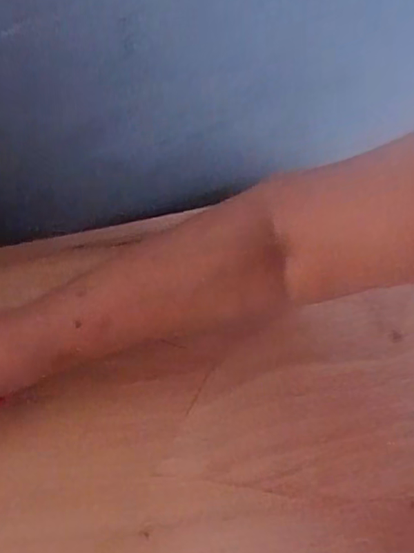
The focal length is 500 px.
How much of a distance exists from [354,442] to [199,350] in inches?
5.58

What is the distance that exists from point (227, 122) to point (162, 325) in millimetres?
290

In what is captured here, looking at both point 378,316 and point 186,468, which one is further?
point 378,316

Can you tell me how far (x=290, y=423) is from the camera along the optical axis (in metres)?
0.406

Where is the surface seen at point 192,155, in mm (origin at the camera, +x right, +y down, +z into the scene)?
(-21, -135, 583)

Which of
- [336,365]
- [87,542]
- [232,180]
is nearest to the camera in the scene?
[87,542]

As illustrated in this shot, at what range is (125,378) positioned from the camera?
40.4cm

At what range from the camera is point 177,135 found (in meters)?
0.555

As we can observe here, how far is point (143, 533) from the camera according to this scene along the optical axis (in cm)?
35.0

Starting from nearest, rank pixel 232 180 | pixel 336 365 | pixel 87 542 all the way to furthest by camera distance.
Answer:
pixel 87 542 < pixel 336 365 < pixel 232 180

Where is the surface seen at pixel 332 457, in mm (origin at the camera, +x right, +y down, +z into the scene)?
(95, 142, 392)

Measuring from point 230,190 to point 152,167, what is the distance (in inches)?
4.43

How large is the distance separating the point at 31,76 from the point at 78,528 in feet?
1.212

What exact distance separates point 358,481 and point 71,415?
226mm

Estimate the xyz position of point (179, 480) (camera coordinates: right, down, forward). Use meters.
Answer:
(-0.022, 0.155, 0.368)

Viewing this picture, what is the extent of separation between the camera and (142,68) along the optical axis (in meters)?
0.468

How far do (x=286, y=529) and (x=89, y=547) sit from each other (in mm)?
143

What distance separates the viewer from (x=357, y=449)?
0.397 metres

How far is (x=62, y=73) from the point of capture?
1.448 feet

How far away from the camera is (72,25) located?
39.7cm

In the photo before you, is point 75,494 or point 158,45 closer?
point 75,494

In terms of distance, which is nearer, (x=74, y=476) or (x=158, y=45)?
(x=74, y=476)

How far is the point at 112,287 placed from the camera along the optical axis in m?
0.344
